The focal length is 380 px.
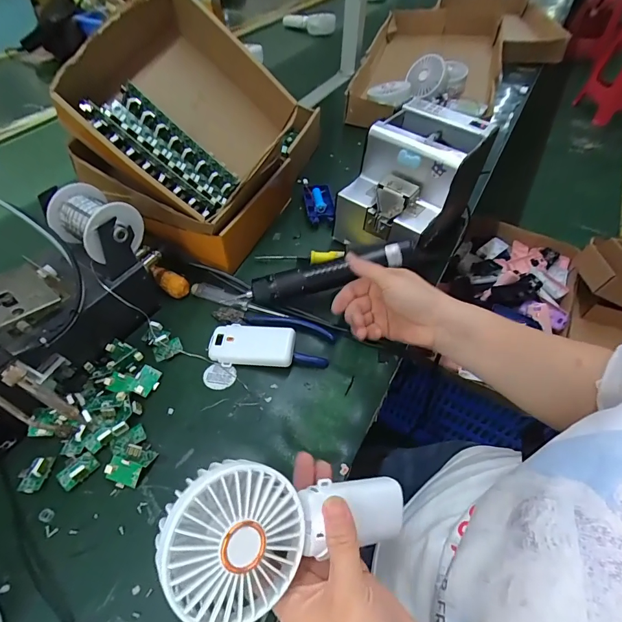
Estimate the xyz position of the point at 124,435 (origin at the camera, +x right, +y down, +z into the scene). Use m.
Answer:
(-0.179, 0.119, 0.362)

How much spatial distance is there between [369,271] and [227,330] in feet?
0.56

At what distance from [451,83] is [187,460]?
3.120 feet

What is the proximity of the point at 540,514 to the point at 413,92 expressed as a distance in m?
0.88

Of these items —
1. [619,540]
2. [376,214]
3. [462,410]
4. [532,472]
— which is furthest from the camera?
[462,410]

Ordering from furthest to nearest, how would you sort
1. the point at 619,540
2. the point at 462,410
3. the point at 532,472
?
the point at 462,410 → the point at 532,472 → the point at 619,540

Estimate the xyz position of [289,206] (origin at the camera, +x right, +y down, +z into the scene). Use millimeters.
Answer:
(-34, -170, 615)

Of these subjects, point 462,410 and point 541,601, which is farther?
point 462,410

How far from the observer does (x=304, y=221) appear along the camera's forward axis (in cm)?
56.8

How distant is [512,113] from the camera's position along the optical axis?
852 millimetres

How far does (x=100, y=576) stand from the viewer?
0.976 feet

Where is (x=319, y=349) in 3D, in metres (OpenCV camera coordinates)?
(0.010, 0.044, 0.436)

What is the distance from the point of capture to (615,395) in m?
0.31

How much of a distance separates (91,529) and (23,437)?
11.4 cm

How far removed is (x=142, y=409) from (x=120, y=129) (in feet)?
0.97

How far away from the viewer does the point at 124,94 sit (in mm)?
429

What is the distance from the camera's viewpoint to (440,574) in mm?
310

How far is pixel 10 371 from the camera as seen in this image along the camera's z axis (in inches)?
10.15

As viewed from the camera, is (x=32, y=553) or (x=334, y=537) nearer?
(x=334, y=537)

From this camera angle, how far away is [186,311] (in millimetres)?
467

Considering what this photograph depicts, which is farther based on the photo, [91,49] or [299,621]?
[91,49]

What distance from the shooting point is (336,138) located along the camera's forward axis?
28.37 inches

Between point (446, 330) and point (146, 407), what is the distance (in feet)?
1.04
